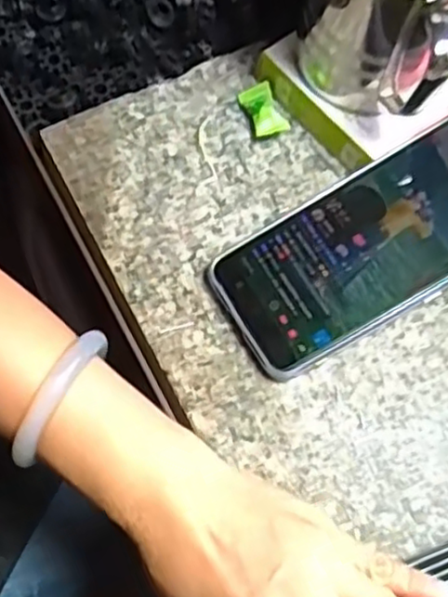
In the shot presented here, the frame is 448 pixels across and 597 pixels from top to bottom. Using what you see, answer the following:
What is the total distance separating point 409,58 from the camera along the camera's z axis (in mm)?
379

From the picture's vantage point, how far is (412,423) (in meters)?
0.334

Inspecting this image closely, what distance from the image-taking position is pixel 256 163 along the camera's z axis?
401mm

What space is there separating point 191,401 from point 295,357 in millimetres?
55

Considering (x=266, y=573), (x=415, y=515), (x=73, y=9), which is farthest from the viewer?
(x=73, y=9)

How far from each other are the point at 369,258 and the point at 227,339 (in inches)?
3.15

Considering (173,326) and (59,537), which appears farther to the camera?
(59,537)

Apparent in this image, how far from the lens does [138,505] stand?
26.5 cm

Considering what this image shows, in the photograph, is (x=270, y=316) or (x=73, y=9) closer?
(x=270, y=316)

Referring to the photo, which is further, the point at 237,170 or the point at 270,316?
the point at 237,170

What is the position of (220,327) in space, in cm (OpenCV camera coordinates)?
(-0.2, 1.7, 35.0)

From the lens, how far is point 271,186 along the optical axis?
0.395 metres

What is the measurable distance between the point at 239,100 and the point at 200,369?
0.170 metres

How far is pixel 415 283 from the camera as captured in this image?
34.1cm

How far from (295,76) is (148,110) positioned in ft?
0.274

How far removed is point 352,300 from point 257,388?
0.063m

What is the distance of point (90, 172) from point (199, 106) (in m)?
0.076

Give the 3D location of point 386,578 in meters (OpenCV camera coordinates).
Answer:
(0.070, 0.120, 0.274)

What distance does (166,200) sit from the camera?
0.383 metres

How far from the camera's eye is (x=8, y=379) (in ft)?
0.864

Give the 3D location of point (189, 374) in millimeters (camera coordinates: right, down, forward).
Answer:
(-18, 40, 335)

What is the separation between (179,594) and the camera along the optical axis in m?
0.255

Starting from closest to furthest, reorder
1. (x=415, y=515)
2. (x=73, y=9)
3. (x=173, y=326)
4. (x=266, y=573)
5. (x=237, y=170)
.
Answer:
(x=266, y=573) < (x=415, y=515) < (x=173, y=326) < (x=237, y=170) < (x=73, y=9)
